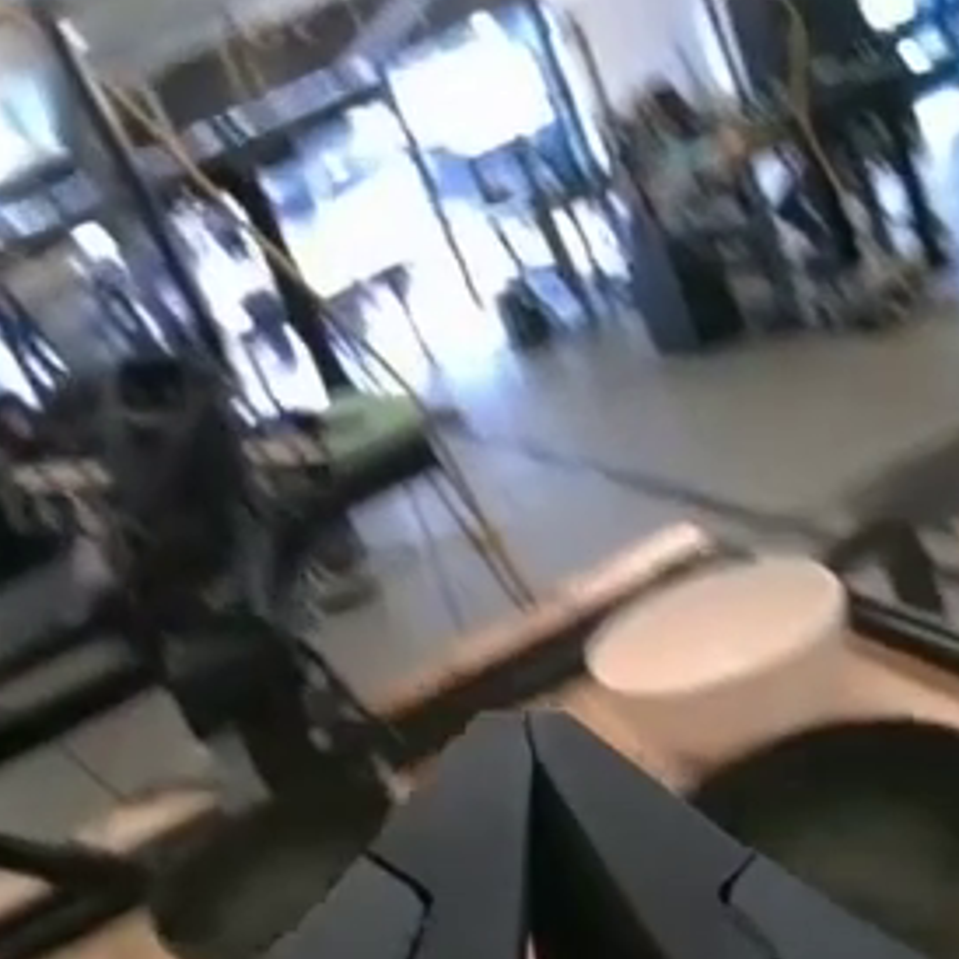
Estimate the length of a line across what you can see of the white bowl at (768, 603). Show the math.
Actual span ≈ 13.4 cm
Opposite edges: (620, 709), (844, 609)
Span in the image = √((844 - 620)² + (709 - 609)²) = 245 px
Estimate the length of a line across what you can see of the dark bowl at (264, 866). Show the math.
Actual span ≈ 13.1 cm
Opposite edges: (168, 950), (349, 795)
Span in the image = √((349 - 168)² + (950 - 795)²) = 238 px
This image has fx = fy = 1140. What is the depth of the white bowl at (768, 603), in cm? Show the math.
Depth = focal length · actual span / span in the image = 1140 · 13.4 / 245 = 62.4 cm
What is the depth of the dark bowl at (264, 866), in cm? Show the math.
Depth = focal length · actual span / span in the image = 1140 · 13.1 / 238 = 62.7 cm
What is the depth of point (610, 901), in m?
0.075
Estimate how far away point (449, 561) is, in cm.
375.8
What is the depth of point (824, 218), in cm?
453.7
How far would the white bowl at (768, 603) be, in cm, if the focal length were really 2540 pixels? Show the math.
Depth = focal length · actual span / span in the image = 2540 · 13.4 / 245 = 138.9 cm
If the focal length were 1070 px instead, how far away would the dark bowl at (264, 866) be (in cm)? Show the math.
Depth = focal length · actual span / span in the image = 1070 · 13.1 / 238 = 58.9 cm
